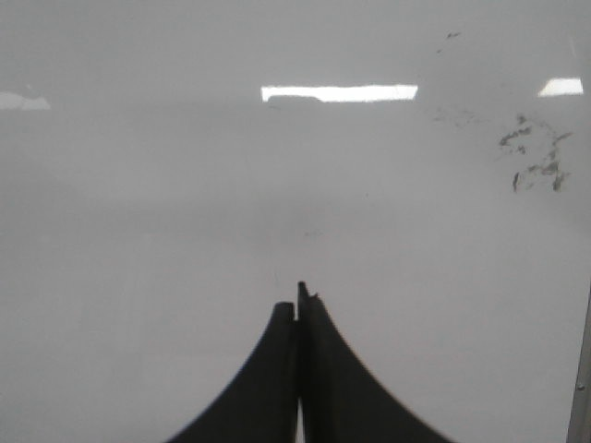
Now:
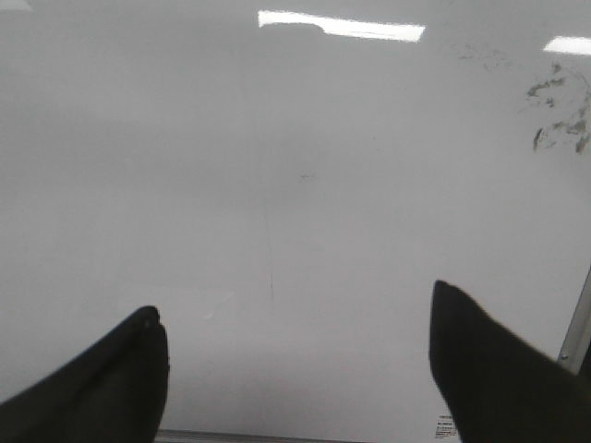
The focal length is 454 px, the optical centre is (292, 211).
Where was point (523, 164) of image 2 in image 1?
[506, 206]
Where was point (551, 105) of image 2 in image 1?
[523, 152]
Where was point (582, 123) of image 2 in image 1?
[554, 164]
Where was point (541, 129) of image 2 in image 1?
[518, 173]
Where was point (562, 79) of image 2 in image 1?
[528, 129]
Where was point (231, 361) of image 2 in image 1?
hidden
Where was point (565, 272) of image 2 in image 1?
[566, 304]
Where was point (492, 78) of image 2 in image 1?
[465, 133]
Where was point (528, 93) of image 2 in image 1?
[500, 143]
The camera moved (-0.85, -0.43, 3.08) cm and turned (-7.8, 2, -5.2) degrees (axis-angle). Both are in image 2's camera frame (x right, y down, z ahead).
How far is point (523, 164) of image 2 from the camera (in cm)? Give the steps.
In image 1: (506, 206)
Lens distortion: small
Without the rotation = (506, 206) rotated by (7.8, -2, 5.2) degrees = (491, 163)
Disparity in x = 491 - 523 = -32 px
Pixels from centre = 491 - 292 = 199 px
Depth = (focal length * move right - pixels from centre * move ahead) / disparity = (454 * (-0.85) - 199 * 3.08) / (-32) = (-385.9 - 612.92) / (-32) = -998.82 / (-32) = 31.2 cm
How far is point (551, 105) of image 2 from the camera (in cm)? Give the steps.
In image 1: (523, 152)
Lens distortion: small
Without the rotation = (523, 152) rotated by (7.8, -2, 5.2) degrees = (516, 110)
Disparity in x = 516 - 551 = -35 px
Pixels from centre = 516 - 292 = 224 px
Depth = (focal length * move right - pixels from centre * move ahead) / disparity = (454 * (-0.85) - 224 * 3.08) / (-35) = (-385.9 - 689.92) / (-35) = -1075.82 / (-35) = 30.7 cm
